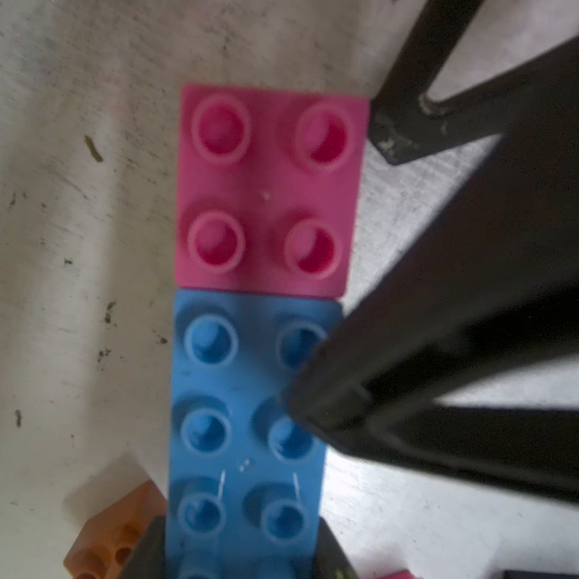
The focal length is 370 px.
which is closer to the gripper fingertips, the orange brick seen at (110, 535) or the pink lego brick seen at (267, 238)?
the orange brick
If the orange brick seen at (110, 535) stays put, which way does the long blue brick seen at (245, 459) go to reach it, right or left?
left
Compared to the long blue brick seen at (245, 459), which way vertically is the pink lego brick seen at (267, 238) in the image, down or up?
up
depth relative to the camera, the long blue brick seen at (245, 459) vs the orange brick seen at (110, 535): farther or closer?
closer
